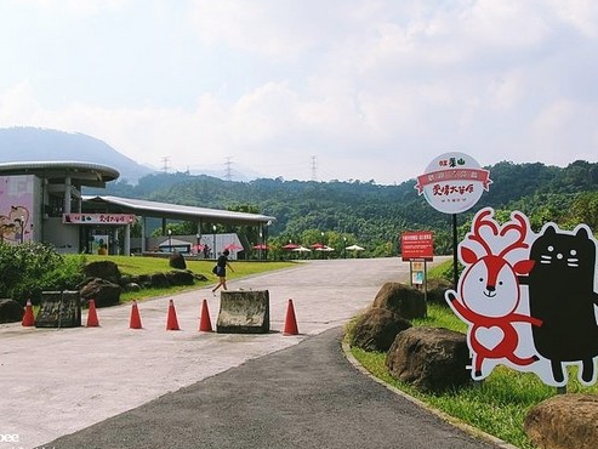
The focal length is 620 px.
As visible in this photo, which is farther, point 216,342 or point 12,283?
point 12,283

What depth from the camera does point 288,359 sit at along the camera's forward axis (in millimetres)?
10201

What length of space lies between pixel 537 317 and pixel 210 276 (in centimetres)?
2952

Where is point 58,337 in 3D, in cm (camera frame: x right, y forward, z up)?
(-536, 1376, -253)

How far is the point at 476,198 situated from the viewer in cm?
1143

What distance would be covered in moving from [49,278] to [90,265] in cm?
209

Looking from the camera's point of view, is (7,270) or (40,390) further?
(7,270)

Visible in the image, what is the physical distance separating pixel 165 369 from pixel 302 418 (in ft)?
11.8

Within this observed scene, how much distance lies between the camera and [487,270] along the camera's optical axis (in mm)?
7298

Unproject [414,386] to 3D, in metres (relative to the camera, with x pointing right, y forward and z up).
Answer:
(1.41, 7.70, -1.99)

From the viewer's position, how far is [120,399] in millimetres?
7406

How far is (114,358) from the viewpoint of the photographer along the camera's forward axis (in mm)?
10598

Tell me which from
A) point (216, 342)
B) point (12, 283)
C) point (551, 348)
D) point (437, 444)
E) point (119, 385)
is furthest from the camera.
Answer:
point (12, 283)

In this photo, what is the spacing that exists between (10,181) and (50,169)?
4.34 meters

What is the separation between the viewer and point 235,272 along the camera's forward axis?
3925cm

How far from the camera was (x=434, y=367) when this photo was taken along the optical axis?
24.8 feet

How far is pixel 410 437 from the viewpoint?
582 cm

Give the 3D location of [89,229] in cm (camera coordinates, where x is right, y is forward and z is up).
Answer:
(-2244, 6597, -59)

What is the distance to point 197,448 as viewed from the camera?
5.46 metres

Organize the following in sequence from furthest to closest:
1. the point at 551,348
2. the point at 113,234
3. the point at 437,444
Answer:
1. the point at 113,234
2. the point at 551,348
3. the point at 437,444

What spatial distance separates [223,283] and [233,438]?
64.6 ft

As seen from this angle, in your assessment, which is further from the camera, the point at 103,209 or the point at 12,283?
the point at 103,209

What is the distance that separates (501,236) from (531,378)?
2.52 metres
